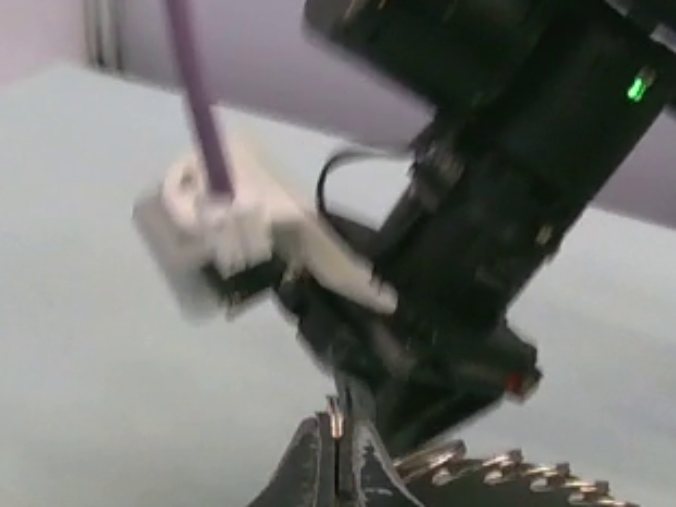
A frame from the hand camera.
Prompt: Which of point (542, 303) and point (540, 460) is at the greater distance from the camera?
Response: point (542, 303)

Prompt: Which one is farther, camera-wise: point (238, 288) or point (331, 175)?
Response: point (331, 175)

Prompt: is the camera less than 130 centimeters away from point (224, 20)
(yes/no)
Response: yes

Prompt: Estimate the camera's range to point (135, 262).
Response: approximately 60.5 centimeters

Prompt: So how far away from us is point (261, 312) in this picture?
Response: approximately 56.7 centimeters

Prompt: In the actual world, point (331, 175) is how far from point (542, 303)?
Response: approximately 23.4 centimeters

